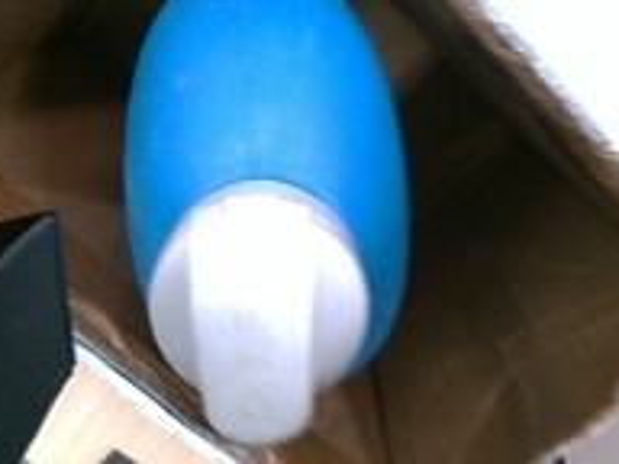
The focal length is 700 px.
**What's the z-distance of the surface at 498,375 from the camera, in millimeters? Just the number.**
187

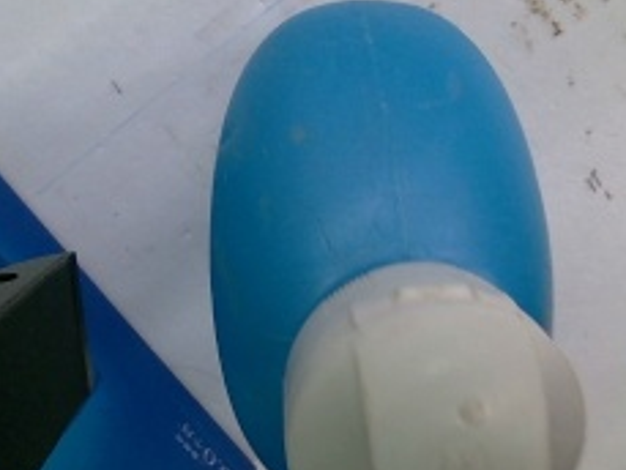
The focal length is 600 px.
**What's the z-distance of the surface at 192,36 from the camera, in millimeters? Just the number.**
229

